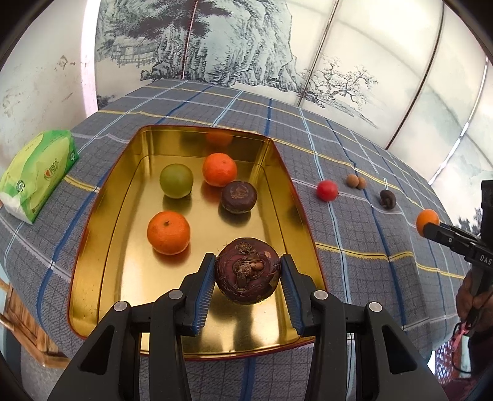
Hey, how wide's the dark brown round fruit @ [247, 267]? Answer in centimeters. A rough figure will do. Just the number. 4
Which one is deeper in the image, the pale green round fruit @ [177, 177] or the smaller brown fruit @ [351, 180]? smaller brown fruit
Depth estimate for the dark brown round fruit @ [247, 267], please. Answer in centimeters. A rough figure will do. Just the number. 10
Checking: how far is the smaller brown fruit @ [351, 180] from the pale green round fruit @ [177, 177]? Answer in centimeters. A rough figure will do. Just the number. 29
